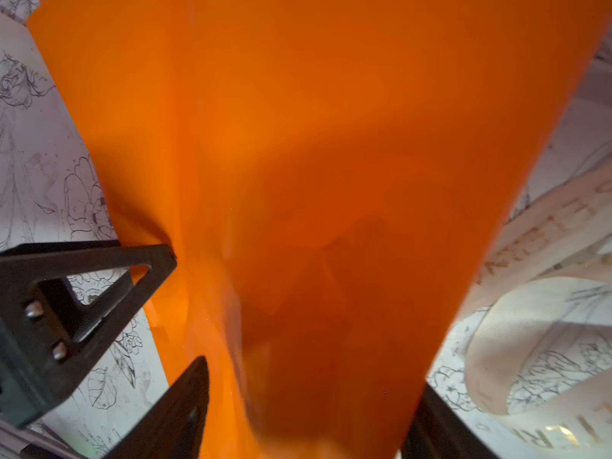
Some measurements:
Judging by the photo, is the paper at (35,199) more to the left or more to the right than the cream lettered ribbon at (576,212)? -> left
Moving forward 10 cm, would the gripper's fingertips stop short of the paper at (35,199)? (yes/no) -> yes
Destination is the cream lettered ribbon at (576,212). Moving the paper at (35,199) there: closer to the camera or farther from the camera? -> closer
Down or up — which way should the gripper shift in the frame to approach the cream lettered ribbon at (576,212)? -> up
